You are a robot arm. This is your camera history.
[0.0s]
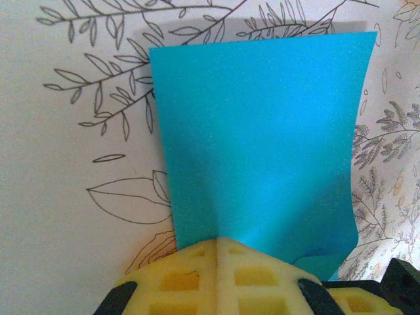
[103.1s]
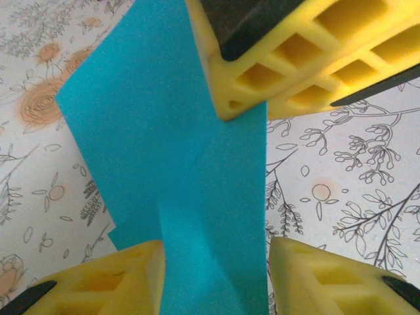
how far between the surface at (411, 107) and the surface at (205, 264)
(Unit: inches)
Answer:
~6 in
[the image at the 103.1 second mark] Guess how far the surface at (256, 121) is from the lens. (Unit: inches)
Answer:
~3 in
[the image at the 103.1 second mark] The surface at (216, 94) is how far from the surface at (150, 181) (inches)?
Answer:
~3 in
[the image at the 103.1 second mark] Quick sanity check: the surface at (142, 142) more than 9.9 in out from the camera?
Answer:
no
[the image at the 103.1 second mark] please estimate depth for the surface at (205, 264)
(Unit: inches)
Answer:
~4 in
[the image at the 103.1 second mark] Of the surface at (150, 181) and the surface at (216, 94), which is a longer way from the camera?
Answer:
the surface at (150, 181)
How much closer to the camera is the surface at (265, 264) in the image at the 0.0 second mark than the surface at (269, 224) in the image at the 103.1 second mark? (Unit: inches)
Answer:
2 in
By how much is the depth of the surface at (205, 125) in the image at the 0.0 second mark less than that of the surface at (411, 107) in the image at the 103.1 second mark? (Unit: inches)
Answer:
3 in
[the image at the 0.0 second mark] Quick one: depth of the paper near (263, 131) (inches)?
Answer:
~3 in
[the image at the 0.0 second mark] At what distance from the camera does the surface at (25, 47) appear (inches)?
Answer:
~2 in
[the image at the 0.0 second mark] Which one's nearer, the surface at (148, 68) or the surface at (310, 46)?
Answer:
the surface at (148, 68)
